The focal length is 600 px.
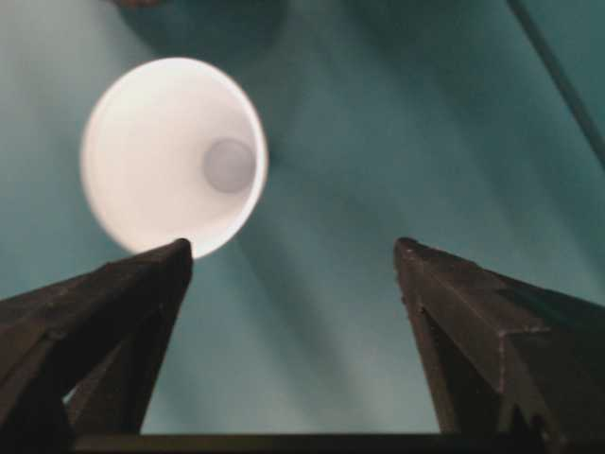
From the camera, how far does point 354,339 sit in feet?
1.000

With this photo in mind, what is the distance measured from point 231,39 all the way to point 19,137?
131 millimetres

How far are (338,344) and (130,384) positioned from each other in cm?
20.7

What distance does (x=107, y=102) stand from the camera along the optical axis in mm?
251

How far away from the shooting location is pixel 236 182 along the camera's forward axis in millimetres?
304

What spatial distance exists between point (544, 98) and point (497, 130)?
1.04 inches

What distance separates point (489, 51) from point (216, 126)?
137 mm

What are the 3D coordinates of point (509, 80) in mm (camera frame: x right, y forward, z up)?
(93, 281, 83)

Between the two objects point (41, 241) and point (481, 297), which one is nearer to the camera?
point (481, 297)

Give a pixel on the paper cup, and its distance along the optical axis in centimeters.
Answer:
[175,156], 28.9 centimeters

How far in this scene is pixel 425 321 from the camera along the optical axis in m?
0.111

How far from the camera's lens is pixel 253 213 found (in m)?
0.307

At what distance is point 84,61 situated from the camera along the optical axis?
1.035 feet

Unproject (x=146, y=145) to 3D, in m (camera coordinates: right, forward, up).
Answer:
(-0.077, 0.273, 0.051)

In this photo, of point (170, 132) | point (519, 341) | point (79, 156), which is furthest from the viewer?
point (79, 156)

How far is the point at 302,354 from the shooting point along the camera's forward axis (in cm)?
31.0

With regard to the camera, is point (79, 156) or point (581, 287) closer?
point (581, 287)

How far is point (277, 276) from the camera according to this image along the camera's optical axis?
0.308 metres
